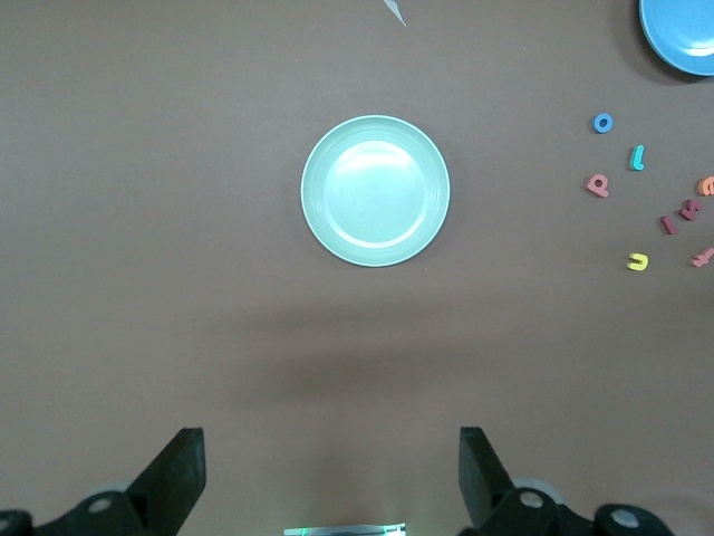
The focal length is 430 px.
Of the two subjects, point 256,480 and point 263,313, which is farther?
point 256,480

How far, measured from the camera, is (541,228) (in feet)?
2.01

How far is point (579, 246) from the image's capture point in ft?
2.02

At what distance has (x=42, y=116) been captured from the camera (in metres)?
0.57

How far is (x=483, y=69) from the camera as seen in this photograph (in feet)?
1.88

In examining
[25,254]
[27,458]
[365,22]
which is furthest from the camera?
[27,458]

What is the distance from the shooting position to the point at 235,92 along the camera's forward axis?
0.57 metres

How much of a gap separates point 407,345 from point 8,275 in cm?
58.0

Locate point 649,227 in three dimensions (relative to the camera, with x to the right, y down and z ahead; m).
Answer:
(0.414, -0.065, 0.614)

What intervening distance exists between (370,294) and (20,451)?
1.924 ft

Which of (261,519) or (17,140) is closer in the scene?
(17,140)

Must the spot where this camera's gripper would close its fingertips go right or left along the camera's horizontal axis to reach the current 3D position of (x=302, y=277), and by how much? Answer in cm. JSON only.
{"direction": "left", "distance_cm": 7.2}

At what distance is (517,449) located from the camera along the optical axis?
0.67 metres

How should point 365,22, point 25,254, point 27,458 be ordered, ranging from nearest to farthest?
point 365,22 → point 25,254 → point 27,458

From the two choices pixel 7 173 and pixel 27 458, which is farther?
pixel 27 458

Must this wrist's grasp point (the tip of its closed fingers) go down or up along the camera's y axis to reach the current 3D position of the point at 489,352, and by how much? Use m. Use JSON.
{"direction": "down", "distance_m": 0.056}

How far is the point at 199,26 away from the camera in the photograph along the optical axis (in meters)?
0.56

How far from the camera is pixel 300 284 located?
2.030 ft

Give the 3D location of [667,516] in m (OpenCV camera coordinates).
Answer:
(0.496, 0.393, 0.693)

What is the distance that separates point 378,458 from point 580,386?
12.88 inches

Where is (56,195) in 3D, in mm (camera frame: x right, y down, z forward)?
(-420, -106, 591)

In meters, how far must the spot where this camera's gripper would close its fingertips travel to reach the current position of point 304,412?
0.52

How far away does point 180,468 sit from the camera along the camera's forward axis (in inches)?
5.11

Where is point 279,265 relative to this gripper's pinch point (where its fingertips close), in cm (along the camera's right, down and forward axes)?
(-10.5, -7.3, 44.9)

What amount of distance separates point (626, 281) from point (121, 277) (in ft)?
2.40

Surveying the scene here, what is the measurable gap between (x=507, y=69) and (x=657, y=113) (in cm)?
21.9

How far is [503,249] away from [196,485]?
54.9 centimetres
